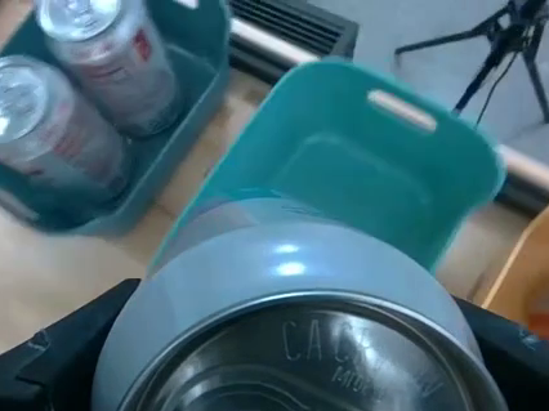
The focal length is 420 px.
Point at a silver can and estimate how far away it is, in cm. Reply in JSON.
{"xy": [101, 31], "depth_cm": 24.6}
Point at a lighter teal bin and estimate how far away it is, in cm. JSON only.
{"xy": [349, 146], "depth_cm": 32.3}
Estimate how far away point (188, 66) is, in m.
0.364
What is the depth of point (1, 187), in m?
0.300
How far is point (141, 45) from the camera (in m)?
0.267
